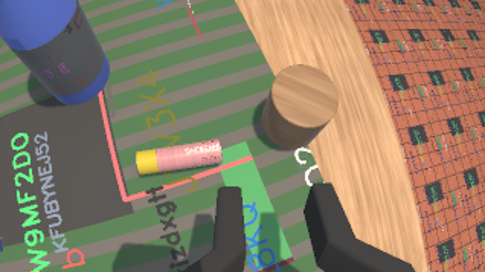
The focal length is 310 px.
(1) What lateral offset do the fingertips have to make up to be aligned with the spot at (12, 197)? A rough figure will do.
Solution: left by 16 cm
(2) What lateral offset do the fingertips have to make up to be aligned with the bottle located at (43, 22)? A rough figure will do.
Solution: left by 11 cm
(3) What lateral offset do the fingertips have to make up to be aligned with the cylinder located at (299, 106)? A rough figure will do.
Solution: right by 2 cm
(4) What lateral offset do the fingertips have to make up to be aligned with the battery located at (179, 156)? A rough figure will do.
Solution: left by 4 cm
